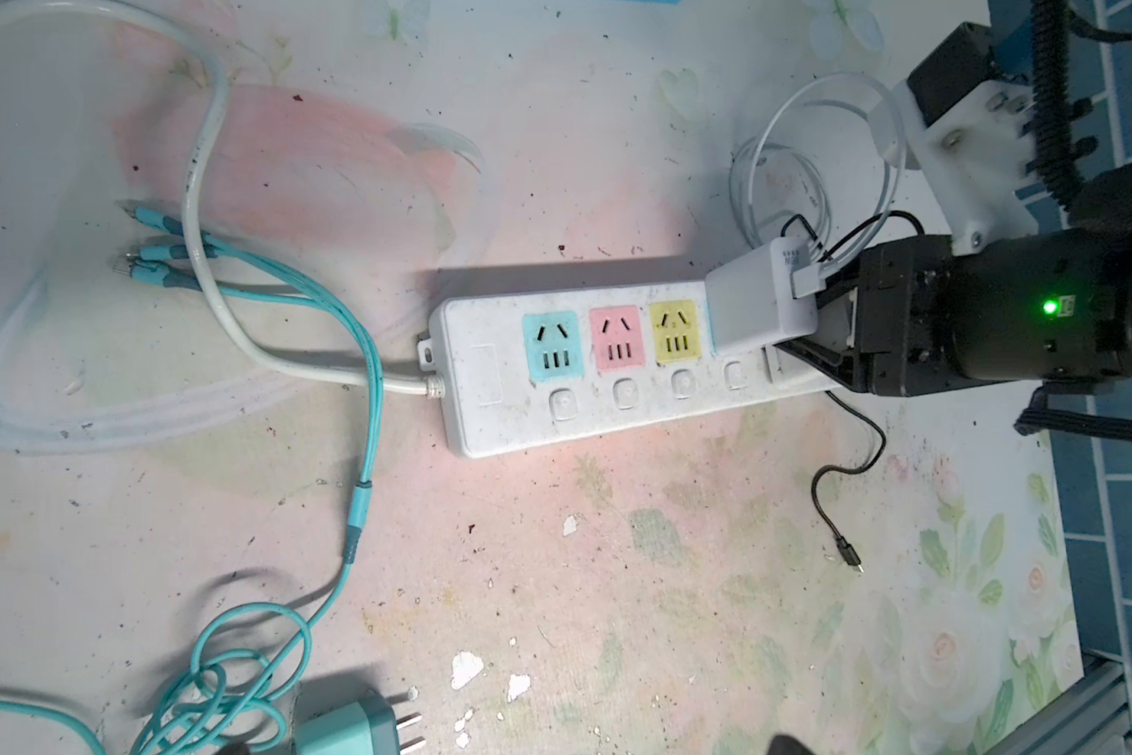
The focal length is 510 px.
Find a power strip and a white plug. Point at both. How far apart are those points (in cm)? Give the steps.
Power strip: pixel (562, 365), depth ≈ 28.0 cm
White plug: pixel (757, 313), depth ≈ 28.4 cm
Offset across the image ≈ 11.1 cm
Depth offset = 28.4 − 28.0 = 0.4 cm
Straight-line distance = √(offset across the image² + depth offset²) = √(11.1² + 0.4²) = 11.1 cm
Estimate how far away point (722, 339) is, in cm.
30.8
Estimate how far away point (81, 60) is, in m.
0.229
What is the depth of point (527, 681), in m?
0.304
